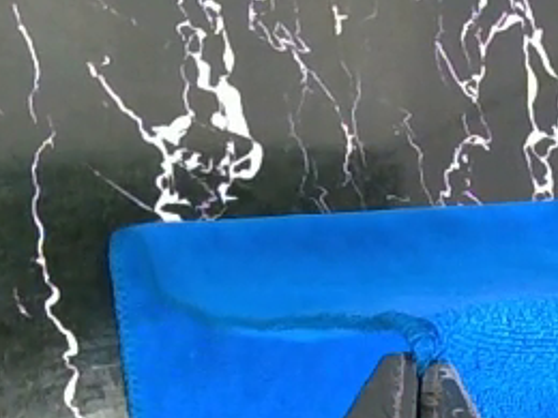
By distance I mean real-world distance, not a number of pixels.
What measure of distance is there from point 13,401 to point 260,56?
20.3cm

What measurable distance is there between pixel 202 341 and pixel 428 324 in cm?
26.0

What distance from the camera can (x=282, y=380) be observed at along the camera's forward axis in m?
0.41

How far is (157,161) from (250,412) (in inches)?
4.99

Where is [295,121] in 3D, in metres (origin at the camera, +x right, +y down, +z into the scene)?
(0.010, -0.045, 0.443)

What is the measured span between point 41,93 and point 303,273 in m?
0.14

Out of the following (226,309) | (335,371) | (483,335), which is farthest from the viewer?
(335,371)

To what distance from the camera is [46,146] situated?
1.304ft

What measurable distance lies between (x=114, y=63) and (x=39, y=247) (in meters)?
0.09

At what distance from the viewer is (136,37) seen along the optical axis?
422mm

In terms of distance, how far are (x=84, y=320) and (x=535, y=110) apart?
0.29 metres

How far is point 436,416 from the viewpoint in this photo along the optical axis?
107 mm

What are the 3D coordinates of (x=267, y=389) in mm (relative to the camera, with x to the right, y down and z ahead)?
(-5, 87, 407)

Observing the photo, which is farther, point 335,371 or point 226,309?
point 335,371

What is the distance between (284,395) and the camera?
409 millimetres

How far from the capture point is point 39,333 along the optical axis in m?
0.38

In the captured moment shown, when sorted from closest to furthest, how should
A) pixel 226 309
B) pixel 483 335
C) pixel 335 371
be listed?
pixel 483 335
pixel 226 309
pixel 335 371

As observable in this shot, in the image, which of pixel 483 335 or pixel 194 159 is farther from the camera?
pixel 194 159

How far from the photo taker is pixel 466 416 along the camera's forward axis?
106mm

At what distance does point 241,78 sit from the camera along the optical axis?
0.44m

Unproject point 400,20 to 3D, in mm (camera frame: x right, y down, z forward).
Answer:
(70, -107, 480)

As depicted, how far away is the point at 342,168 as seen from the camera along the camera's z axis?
44.8 cm
